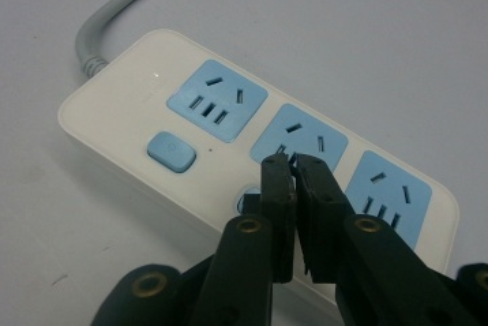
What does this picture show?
A black robotic gripper is over a white power strip with light blue socket panels and a blue button, lying on a plain pale surface.

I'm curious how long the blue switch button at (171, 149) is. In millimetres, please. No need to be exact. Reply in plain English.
Maybe 18 millimetres.

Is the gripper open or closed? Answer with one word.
Closed

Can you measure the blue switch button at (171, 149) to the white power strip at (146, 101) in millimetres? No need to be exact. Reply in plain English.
Close to 26 millimetres.

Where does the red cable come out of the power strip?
The cable is grey, not red, and it comes out of the strip's left end, near the top left of the photo.

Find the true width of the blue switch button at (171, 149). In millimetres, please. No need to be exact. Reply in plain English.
Best guess: 12 millimetres.

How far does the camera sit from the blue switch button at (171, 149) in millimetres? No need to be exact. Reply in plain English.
Looks like 116 millimetres.

